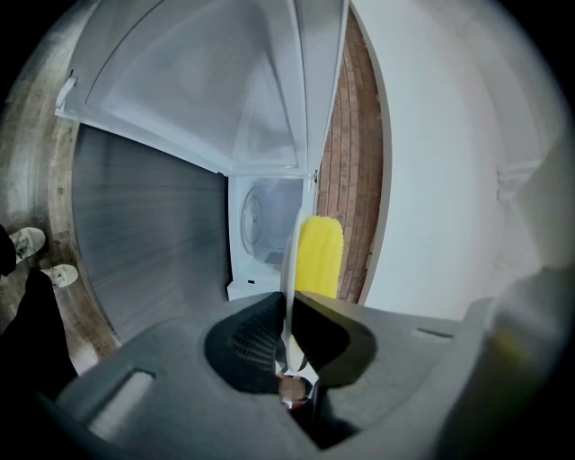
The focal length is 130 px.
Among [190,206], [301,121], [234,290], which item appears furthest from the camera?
[234,290]

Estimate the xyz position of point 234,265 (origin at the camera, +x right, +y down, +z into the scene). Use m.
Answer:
(-0.159, 0.113, 0.387)

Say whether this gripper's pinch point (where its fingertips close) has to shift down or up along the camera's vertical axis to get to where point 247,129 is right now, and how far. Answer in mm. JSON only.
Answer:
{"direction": "up", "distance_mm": 172}

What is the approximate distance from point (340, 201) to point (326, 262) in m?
0.705

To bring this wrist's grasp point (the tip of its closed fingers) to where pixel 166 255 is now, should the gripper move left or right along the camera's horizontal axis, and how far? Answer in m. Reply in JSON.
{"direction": "left", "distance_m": 0.220}

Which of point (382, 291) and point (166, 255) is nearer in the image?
point (166, 255)

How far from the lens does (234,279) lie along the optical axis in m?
0.389

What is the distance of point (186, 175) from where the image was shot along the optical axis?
21.5 cm

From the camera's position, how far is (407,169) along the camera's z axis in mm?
549

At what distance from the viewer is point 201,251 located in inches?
11.12

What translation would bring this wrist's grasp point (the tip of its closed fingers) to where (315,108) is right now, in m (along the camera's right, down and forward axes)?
(0.016, -0.157, -0.017)

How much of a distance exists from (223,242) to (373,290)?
875mm

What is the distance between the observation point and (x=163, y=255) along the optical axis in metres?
0.182

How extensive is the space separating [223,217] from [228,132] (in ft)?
0.833

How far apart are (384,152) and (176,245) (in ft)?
3.208

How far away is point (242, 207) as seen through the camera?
0.362m

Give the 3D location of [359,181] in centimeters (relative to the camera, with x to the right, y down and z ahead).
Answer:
(42.2, -27.2, 71.5)

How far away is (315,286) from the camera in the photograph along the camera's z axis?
0.129 metres

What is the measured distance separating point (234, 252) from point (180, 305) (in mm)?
197

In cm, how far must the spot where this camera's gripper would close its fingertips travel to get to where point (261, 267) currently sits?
32.2

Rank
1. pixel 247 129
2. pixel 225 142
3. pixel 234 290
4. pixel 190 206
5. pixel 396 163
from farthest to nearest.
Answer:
pixel 396 163 → pixel 234 290 → pixel 190 206 → pixel 225 142 → pixel 247 129

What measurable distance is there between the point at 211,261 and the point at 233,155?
0.851 feet

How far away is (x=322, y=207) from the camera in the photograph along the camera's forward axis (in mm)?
777

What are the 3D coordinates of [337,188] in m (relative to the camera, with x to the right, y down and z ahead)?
(0.289, -0.233, 0.743)

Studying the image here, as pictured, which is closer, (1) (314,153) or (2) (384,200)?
(1) (314,153)

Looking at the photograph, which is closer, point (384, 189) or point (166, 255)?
point (166, 255)

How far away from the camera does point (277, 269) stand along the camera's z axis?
0.410 metres
